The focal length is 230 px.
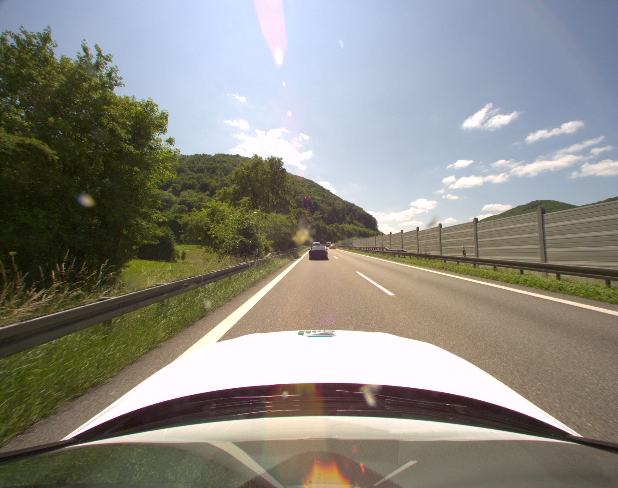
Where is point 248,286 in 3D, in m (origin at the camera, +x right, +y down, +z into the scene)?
(-2.30, 1.52, 8.17)

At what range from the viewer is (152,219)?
12.9 metres

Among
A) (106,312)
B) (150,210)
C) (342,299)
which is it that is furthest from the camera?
(150,210)

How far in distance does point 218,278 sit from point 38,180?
21.5ft

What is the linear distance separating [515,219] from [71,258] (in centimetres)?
2044

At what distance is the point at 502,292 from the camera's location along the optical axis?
6.88 m

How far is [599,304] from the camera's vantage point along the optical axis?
17.7ft

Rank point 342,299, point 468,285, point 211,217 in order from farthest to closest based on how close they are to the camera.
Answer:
1. point 211,217
2. point 468,285
3. point 342,299

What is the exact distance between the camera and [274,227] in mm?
24732

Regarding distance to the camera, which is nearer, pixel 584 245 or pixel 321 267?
pixel 584 245

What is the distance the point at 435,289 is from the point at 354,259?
1576 centimetres

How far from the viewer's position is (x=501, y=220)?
1194 cm

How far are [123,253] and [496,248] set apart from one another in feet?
63.2

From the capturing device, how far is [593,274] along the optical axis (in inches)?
251

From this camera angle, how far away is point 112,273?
11.0 m

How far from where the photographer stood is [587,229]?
26.8ft

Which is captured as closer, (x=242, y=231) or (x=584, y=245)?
(x=584, y=245)

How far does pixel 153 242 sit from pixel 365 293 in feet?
38.4

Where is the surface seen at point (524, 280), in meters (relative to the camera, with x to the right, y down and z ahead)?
(7.31, 1.28, 8.00)

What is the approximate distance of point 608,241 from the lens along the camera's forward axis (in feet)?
24.8

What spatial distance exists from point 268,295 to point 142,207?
326 inches

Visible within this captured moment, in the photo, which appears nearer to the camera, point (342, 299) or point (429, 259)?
point (342, 299)

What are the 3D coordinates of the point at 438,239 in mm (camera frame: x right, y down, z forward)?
(9840, -220, 18164)
